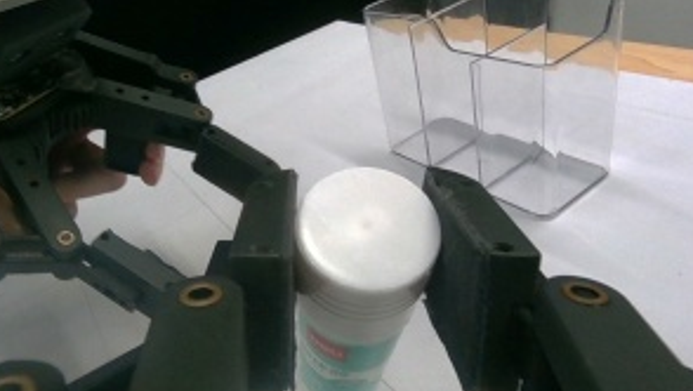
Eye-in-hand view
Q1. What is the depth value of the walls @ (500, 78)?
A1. Around 24.1 centimeters

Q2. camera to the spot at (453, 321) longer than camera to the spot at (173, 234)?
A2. No

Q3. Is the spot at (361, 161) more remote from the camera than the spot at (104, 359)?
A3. Yes

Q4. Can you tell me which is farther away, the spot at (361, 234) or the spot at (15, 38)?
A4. The spot at (15, 38)

